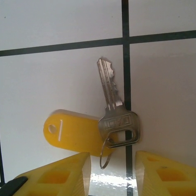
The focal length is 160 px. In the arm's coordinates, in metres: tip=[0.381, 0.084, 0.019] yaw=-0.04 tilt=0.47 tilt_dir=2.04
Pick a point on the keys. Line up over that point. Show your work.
Keys: at (115, 111)
Going straight down, the gripper lands at: (115, 154)
Offset right in the picture ≈ 0.001 m
Offset up in the picture ≈ 0.027 m
Picture right, in the arm's axes = (cos(yaw), sin(yaw)) = (cos(-0.04), sin(-0.04)) = (0.999, -0.040)
Picture up, in the arm's axes = (-sin(yaw), cos(yaw)) = (0.040, 0.999)
Move = offset right × picture right + offset up × picture up = 0.001 × (0.999, -0.040) + 0.027 × (0.040, 0.999) = (0.002, 0.027) m
New position = tip + move = (0.381, 0.084) + (0.002, 0.027) = (0.383, 0.111) m
Length of the move = √(0.002² + 0.027²) = 0.027 m
Lined up to begin with (within 0.02 m)? 0.027 ≥ 0.02, so no
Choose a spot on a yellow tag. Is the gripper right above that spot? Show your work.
Yellow tag: at (70, 133)
Going straight down, the gripper lands at: (115, 154)
Offset right in the picture ≈ -0.029 m
Offset up in the picture ≈ 0.013 m
Picture right, in the arm's axes = (cos(yaw), sin(yaw)) = (cos(-0.04), sin(-0.04)) = (0.999, -0.040)
Picture up, in the arm's axes = (-sin(yaw), cos(yaw)) = (0.040, 0.999)
Move = offset right × picture right + offset up × picture up = -0.029 × (0.999, -0.040) + 0.013 × (0.040, 0.999) = (-0.028, 0.014) m
New position = tip + move = (0.381, 0.084) + (-0.028, 0.014) = (0.353, 0.098) m
Length of the move = √((-0.028)² + 0.014²) = 0.031 m
Lined up (within 0.02 m)? 0.031 ≥ 0.02, so no
